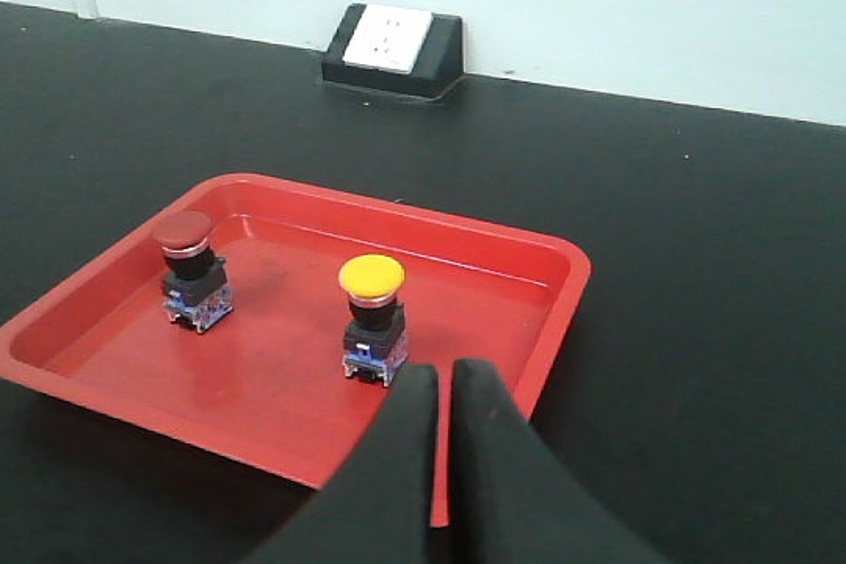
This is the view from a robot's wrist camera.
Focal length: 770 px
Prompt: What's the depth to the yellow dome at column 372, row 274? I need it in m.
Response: Approx. 0.456m.

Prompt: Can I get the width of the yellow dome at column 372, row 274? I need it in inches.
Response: Approx. 1.5in.

